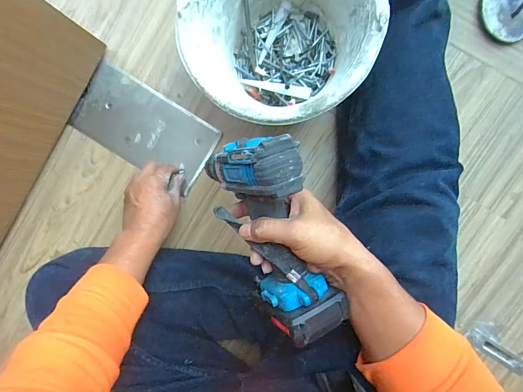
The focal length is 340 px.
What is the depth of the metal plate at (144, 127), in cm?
57.9
